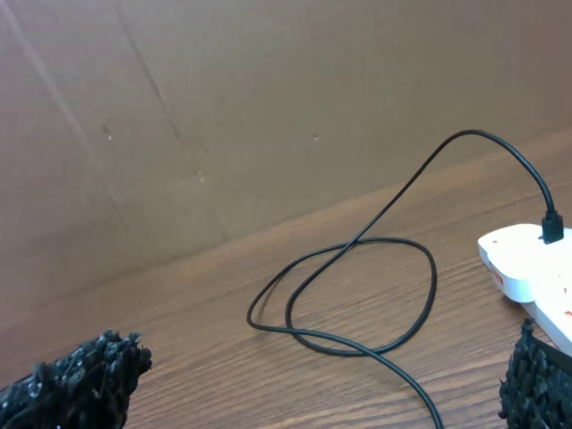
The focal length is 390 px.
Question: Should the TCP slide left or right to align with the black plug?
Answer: Right.

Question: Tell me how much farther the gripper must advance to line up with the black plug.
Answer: Around 7.5 inches forward.

